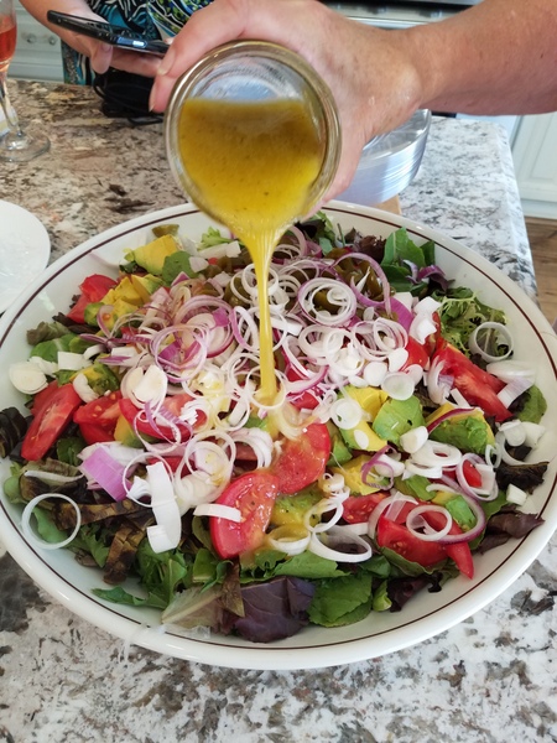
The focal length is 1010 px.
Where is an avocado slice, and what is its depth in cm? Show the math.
Location: (463, 430)
Edge pixels: (426, 420), (494, 438)
Apparent size = sqrt((494 - 426)**2 + (438 - 420)**2) = 70 px
Real size ~ 3.7 cm
Distance = focal length * real size / apparent size = 1010 * 3.7 / 70 = 53.4 cm
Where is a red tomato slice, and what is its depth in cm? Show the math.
Location: (250, 509)
Edge pixels: (223, 559), (265, 469)
Apparent size = sqrt((265 - 223)**2 + (559 - 469)**2) = 99 px
Real size ~ 4.8 cm
Distance = focal length * real size / apparent size = 1010 * 4.8 / 99 = 49.0 cm
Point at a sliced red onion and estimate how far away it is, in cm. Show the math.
Location: (162, 510)
Edge pixels: (159, 462), (167, 549)
Apparent size = sqrt((167 - 159)**2 + (549 - 462)**2) = 87 px
Real size ~ 4.2 cm
Distance = focal length * real size / apparent size = 1010 * 4.2 / 87 = 48.8 cm
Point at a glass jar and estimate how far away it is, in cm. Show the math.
Location: (246, 130)
Edge pixels: (237, 232), (251, 41)
Apparent size = sqrt((251 - 237)**2 + (232 - 41)**2) = 192 px
Real size ~ 9.2 cm
Distance = focal length * real size / apparent size = 1010 * 9.2 / 192 = 48.4 cm
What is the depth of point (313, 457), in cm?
51.4
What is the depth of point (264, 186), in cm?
49.1
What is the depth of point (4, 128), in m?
0.828
